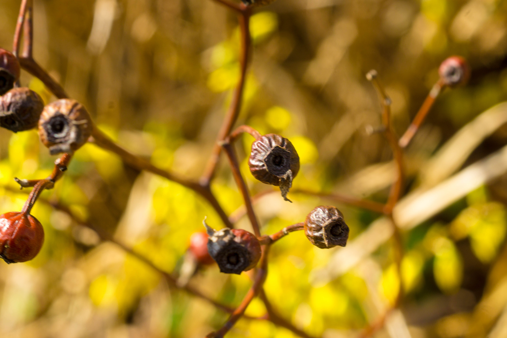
The width of the dark rose hip calyx at pixel (274, 161) is 0.8 cm.
Judging from the image, the dark rose hip calyx at pixel (274, 161) is about 1.1 cm long.
Checking the red-brown twig at pixel (398, 177) against the glossy red fruit at pixel (234, 249), the one with less depth is the glossy red fruit.
The estimated depth of the dark rose hip calyx at pixel (274, 161) from the camera is 8.6 cm.
